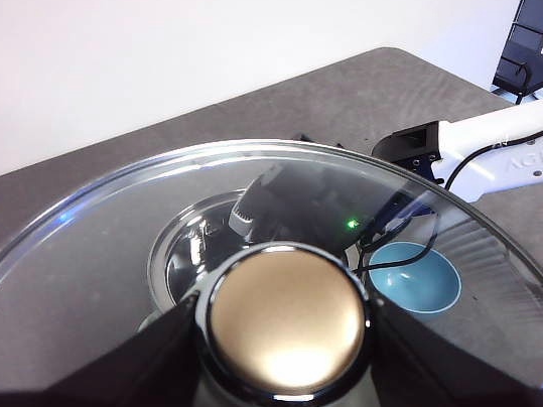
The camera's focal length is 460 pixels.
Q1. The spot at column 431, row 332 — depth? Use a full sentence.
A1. The spot at column 431, row 332 is at a depth of 100 millimetres.

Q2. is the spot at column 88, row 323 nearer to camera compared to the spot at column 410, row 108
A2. Yes

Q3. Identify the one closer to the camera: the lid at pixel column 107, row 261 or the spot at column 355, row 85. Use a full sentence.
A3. In the comparison between the lid at pixel column 107, row 261 and the spot at column 355, row 85, the closer to the camera is the lid at pixel column 107, row 261.

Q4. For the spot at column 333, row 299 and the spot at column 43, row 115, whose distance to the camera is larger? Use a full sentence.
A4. In terms of distance to the camera, between the spot at column 333, row 299 and the spot at column 43, row 115 the larger belongs to the spot at column 43, row 115.

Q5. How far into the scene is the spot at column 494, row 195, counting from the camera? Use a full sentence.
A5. The camera sees the spot at column 494, row 195 at a depth of 790 millimetres.

